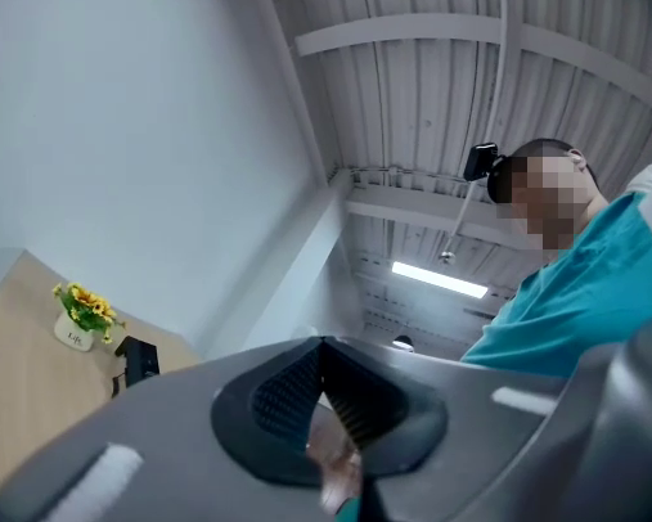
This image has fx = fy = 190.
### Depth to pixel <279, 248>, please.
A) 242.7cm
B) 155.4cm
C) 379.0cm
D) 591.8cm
B) 155.4cm

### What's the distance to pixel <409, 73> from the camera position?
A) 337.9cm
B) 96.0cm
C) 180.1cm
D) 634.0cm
B) 96.0cm

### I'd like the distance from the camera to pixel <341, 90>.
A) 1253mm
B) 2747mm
A) 1253mm

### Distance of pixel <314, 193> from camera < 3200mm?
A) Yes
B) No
A) Yes

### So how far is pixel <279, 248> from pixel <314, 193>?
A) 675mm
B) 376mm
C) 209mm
A) 675mm

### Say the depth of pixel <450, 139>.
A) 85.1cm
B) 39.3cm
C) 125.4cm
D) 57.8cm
C) 125.4cm

